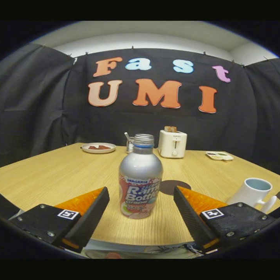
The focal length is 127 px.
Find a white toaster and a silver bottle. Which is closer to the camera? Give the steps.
White toaster: pixel (172, 143), depth ≈ 59.1 cm
Silver bottle: pixel (140, 177), depth ≈ 16.3 cm
Comparison: 16.3 < 59.1
Answer: silver bottle
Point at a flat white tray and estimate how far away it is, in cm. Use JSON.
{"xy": [219, 155], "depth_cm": 59.9}
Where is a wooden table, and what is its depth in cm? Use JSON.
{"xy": [61, 174], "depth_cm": 34.3}
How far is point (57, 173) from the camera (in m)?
0.350
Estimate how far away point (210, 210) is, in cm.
7.4
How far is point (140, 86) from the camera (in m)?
0.774
